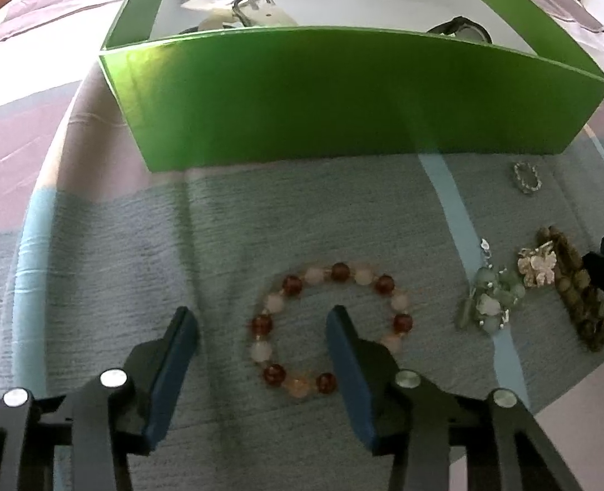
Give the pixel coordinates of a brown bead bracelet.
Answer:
(584, 294)

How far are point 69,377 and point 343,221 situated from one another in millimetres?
135

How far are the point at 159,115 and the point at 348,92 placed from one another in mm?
77

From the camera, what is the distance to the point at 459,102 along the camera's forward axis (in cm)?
13.9

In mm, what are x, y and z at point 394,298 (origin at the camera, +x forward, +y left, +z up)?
(137, -38, -22)

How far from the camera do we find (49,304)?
10.9cm

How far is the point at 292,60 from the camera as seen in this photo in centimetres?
10.9

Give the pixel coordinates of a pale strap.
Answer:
(253, 11)

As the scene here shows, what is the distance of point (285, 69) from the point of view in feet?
0.370

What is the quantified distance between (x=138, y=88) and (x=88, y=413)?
10.9cm

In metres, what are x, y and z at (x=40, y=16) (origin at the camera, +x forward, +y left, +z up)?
(0.242, 0.296, 0.267)

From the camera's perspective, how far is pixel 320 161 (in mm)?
165

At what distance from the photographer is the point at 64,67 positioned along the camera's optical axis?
195mm

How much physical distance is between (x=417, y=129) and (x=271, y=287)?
0.335 ft

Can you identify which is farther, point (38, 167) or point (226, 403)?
point (38, 167)

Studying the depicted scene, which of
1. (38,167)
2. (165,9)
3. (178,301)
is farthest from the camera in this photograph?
(165,9)

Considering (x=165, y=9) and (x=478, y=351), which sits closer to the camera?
(x=478, y=351)

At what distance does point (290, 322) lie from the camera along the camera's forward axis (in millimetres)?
129

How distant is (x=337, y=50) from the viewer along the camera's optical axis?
10.8 centimetres
